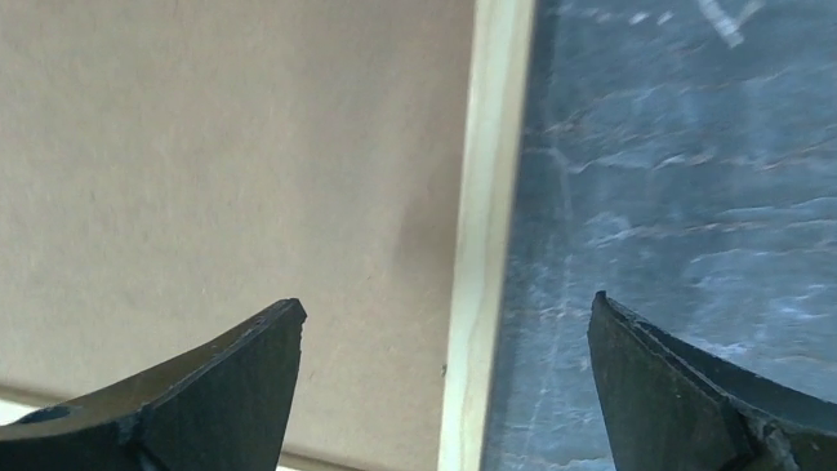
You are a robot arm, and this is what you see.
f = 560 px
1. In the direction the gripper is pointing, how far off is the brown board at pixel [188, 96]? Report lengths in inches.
roughly 3.1 inches
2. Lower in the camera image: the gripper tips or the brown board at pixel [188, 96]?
the gripper tips
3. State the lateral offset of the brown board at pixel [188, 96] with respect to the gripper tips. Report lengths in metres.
0.088 metres left
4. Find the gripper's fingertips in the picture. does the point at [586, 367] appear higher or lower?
lower
